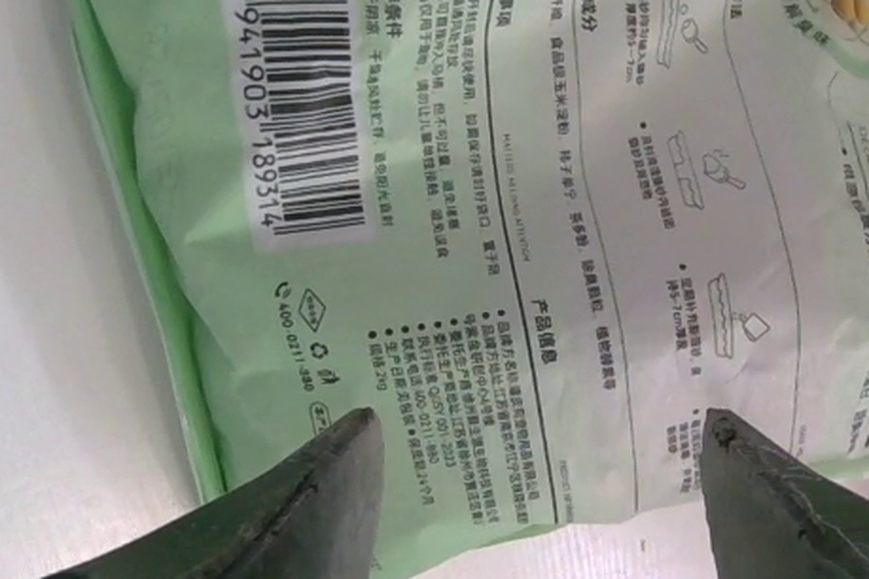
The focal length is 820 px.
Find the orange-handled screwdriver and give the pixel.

The camera can't see the orange-handled screwdriver from here.

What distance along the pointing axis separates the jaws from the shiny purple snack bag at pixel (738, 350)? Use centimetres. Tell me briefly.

I don't see any shiny purple snack bag in this image.

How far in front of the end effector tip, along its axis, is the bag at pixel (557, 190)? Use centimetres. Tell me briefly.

10.0 centimeters or so.

